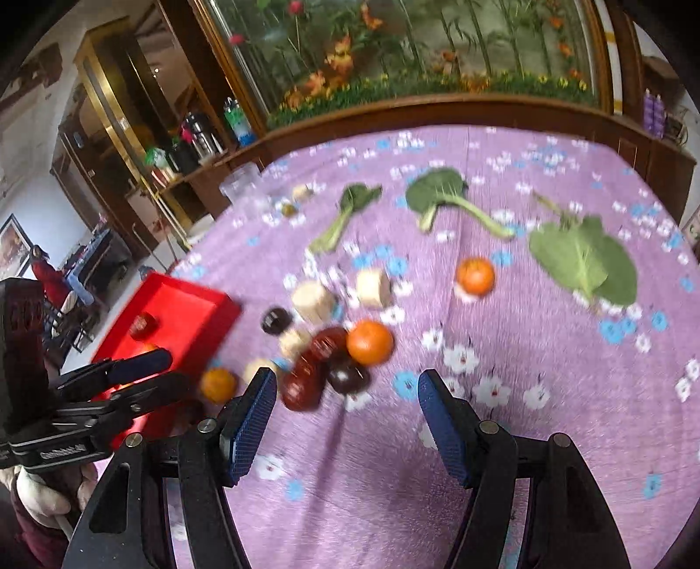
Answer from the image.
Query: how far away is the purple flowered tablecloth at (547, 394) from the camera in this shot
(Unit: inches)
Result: 5.6 inches, roughly.
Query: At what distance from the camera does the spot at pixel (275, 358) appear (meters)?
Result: 0.238 meters or so.
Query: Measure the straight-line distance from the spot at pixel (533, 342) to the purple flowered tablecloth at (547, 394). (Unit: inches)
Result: That's roughly 1.7 inches.
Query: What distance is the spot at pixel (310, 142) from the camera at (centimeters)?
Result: 121.7 centimeters or so.
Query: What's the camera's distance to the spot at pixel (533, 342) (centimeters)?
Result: It's about 17.0 centimeters away.
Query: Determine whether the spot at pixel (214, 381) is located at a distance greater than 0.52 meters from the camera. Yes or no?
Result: No
